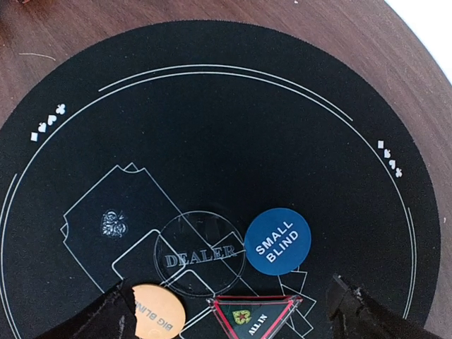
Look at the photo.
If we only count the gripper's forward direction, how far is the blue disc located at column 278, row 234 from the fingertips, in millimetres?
around 65 millimetres
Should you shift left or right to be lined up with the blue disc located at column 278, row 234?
right
